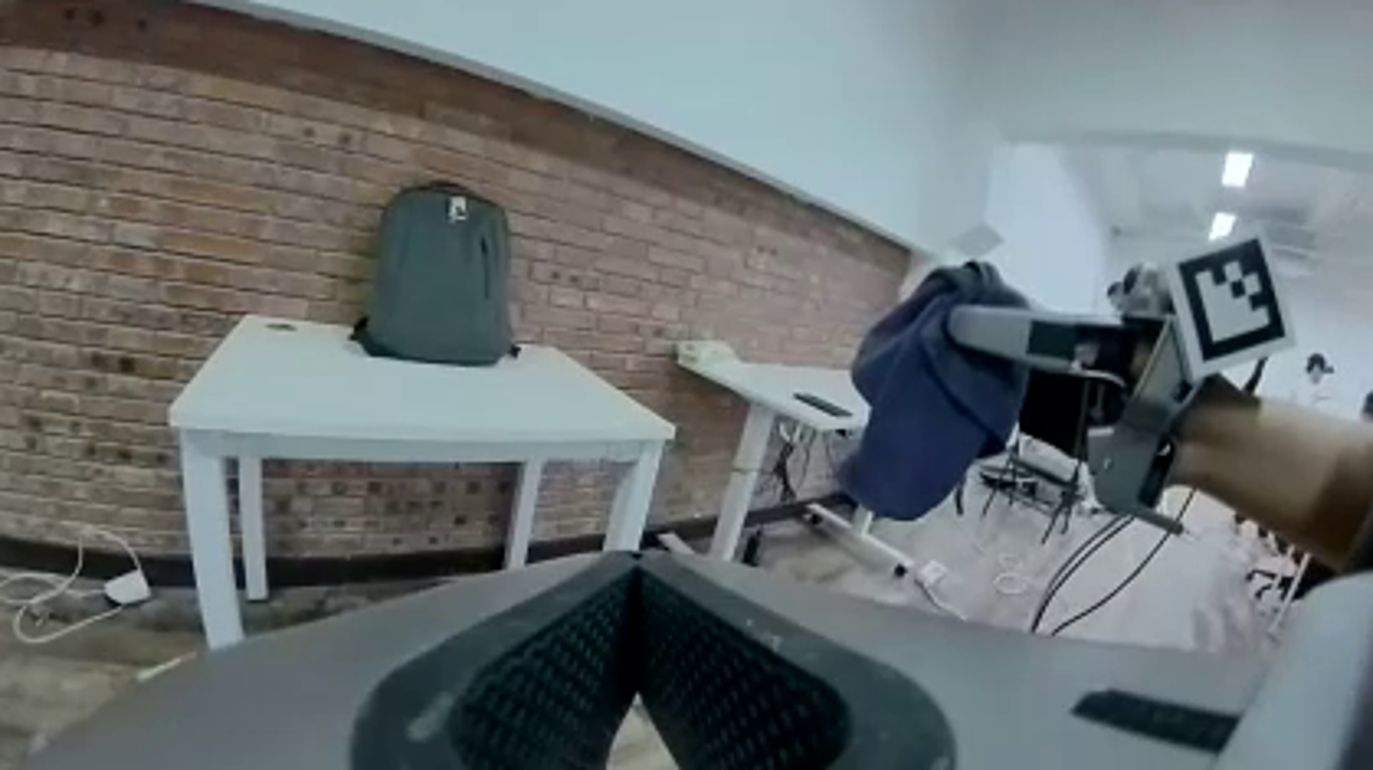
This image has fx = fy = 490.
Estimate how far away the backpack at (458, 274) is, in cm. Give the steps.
Actual size ≈ 28.1 cm
Edges: (377, 268), (510, 279)
Size in pixels = √((510 - 377)² + (279 - 268)²) = 133 px
Depth = focal length × actual size / size in pixels = 490 × 28.1 / 133 = 103.5 cm
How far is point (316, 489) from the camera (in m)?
1.119
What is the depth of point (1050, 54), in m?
1.812
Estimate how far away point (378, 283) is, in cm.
92.8
